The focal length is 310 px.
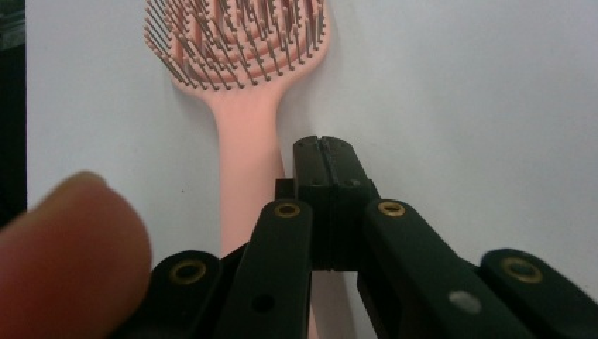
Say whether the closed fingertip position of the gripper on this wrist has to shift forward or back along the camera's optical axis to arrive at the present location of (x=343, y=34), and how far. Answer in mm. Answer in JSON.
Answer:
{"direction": "forward", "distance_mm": 24}

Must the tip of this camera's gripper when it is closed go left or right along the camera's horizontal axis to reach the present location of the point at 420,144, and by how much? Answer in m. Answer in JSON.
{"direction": "right", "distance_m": 0.039}

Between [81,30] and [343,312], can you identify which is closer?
[343,312]

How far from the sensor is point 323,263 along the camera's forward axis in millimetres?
84

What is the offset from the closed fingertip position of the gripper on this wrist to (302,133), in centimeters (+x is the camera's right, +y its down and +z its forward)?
(-0.7, -2.1, 1.4)

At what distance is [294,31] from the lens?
4.61 inches

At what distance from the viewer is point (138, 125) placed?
135 millimetres

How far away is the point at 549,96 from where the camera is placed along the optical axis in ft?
0.392

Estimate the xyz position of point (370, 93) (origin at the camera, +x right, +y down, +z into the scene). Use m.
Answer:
(0.030, -0.031, 0.127)

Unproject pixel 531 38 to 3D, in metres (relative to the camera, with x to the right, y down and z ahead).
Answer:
(0.097, -0.054, 0.127)

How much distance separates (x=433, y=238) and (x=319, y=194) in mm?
30

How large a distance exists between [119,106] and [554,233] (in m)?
0.182

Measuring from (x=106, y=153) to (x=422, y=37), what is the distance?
146 mm

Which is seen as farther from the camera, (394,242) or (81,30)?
(81,30)

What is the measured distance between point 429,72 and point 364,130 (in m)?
0.038

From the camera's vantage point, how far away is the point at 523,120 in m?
0.118

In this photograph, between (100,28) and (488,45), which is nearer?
(488,45)

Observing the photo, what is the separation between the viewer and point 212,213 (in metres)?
0.121

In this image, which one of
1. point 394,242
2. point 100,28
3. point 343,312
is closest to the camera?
point 394,242

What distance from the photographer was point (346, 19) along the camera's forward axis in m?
0.138

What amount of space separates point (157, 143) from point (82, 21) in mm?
83

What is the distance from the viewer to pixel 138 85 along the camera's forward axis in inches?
5.53

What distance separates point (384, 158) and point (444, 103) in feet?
0.112

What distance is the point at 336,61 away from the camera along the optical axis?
0.133 meters

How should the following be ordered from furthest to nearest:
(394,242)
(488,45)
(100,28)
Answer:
(100,28) > (488,45) > (394,242)

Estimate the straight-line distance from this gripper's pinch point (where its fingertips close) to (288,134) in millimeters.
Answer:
28

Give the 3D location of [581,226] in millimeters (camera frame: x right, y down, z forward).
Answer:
(99, 20, 106)
